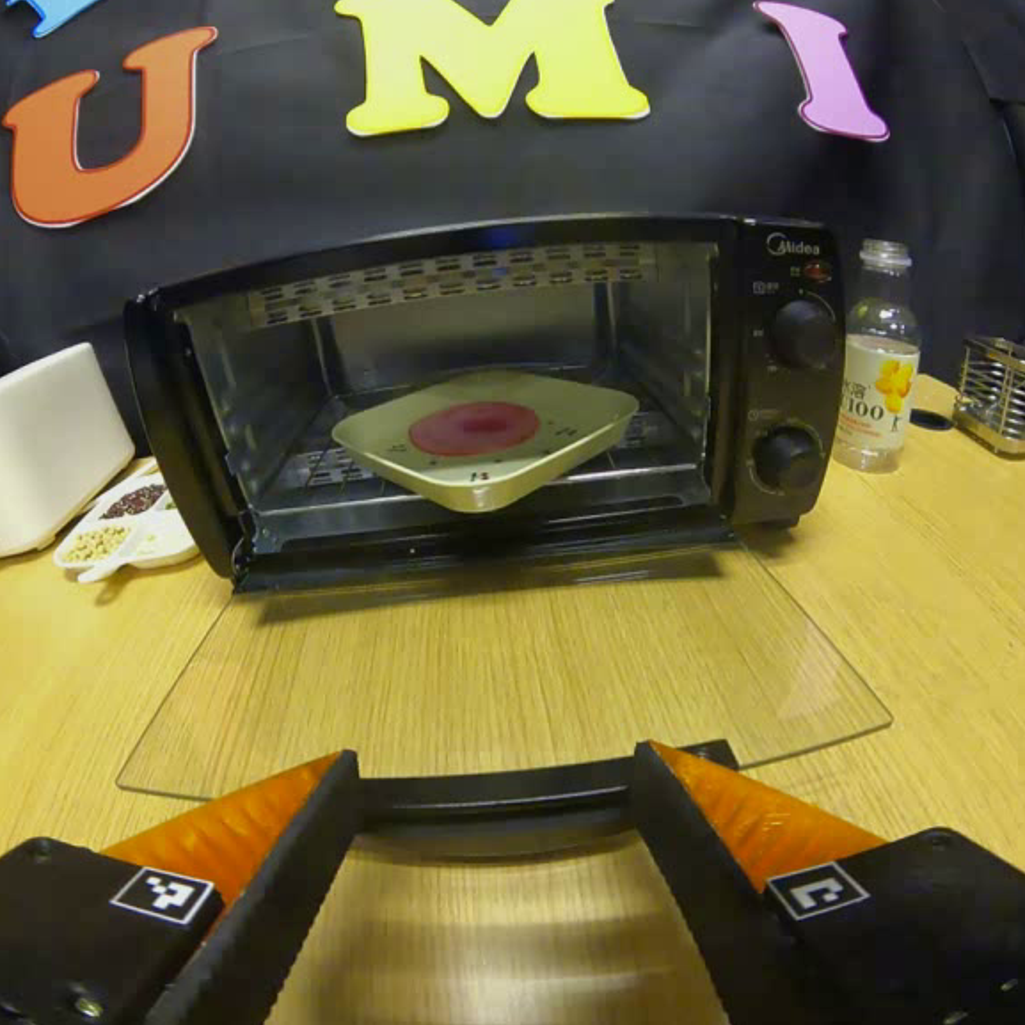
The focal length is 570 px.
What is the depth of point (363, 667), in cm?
24.0
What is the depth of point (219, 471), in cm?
25.7
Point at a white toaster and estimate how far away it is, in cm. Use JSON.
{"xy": [20, 444], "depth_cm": 33.4}
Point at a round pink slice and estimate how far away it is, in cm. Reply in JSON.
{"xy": [478, 427], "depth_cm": 29.4}
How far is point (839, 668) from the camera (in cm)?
19.8
